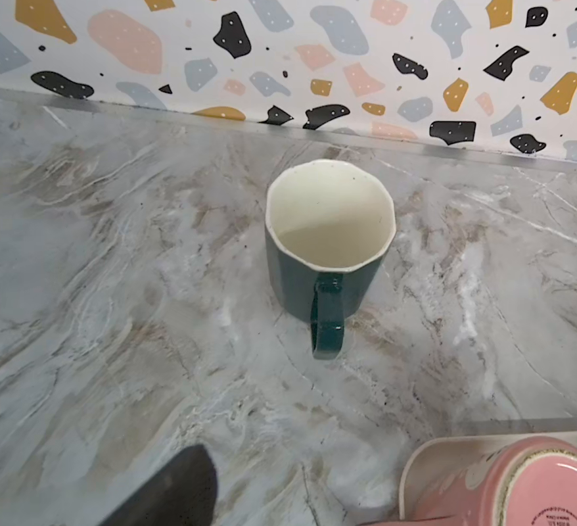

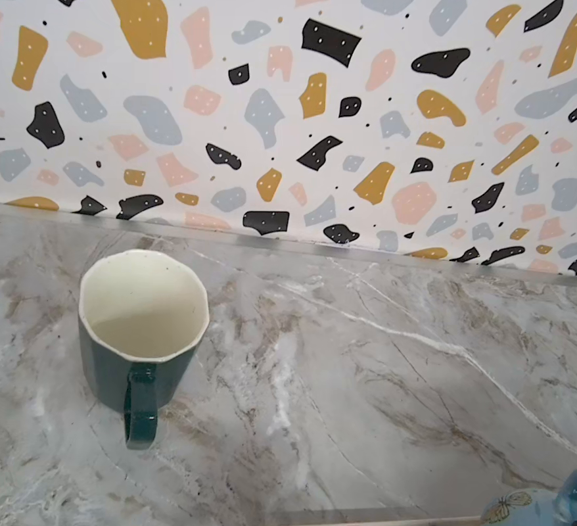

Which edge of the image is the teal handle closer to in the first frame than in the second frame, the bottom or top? top
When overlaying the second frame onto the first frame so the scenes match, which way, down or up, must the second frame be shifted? up
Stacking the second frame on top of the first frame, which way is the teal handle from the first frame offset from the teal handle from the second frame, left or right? right
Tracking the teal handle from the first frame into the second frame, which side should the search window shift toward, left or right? left
